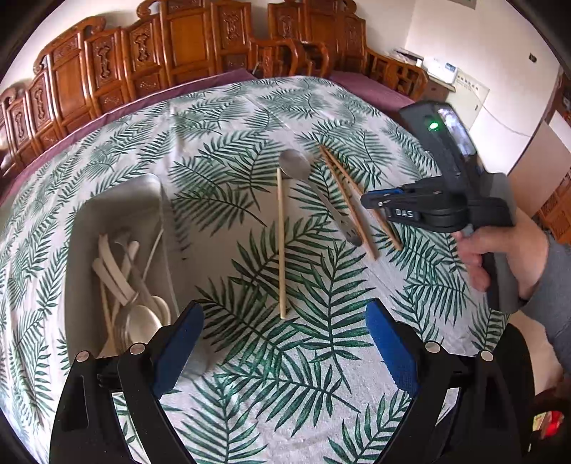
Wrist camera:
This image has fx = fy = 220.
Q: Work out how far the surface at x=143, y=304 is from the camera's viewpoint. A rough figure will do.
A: 163 mm.
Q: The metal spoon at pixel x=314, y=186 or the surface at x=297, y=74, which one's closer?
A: The metal spoon at pixel x=314, y=186.
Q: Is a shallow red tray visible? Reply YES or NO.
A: NO.
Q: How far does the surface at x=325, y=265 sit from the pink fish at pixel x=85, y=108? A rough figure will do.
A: Not in frame.
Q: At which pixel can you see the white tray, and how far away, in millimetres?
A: x=118, y=200, 201 mm
